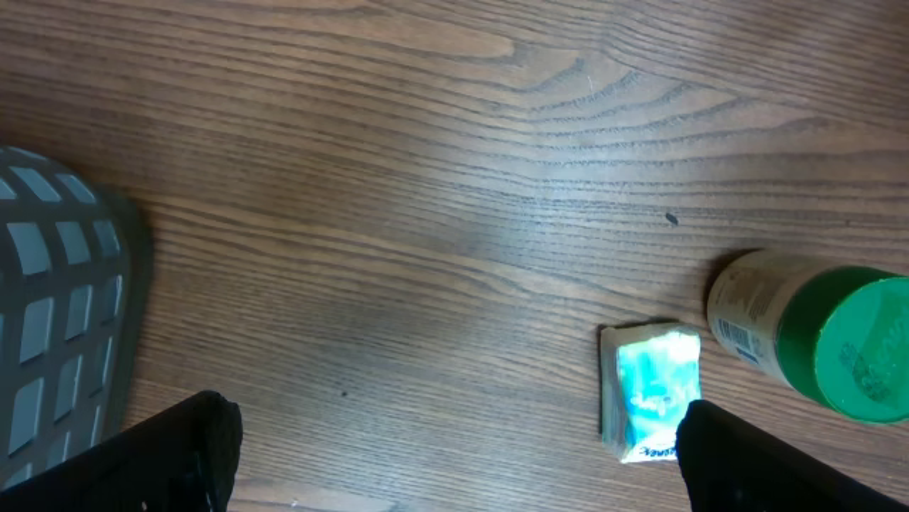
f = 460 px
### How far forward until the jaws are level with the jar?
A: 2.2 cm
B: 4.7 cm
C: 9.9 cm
C

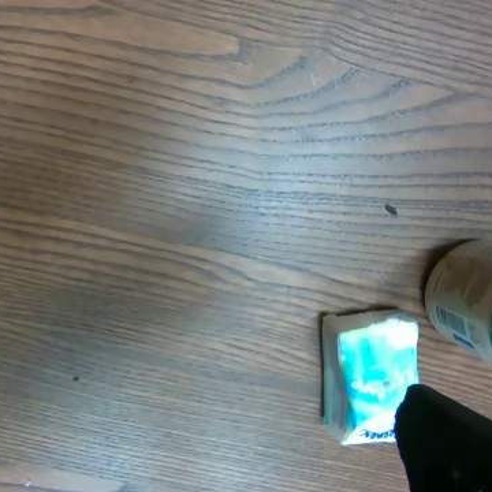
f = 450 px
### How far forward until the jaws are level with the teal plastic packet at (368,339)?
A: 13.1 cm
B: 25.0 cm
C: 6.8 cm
A

